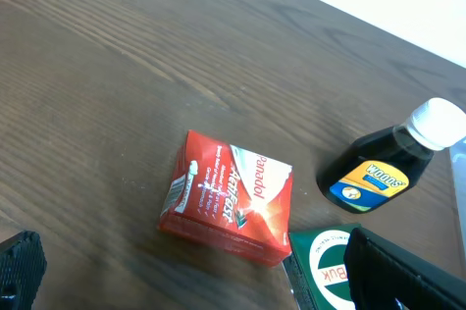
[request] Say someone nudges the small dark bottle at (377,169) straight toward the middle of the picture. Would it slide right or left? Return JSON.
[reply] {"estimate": "left"}
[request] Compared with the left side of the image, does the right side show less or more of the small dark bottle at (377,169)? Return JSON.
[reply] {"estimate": "more"}
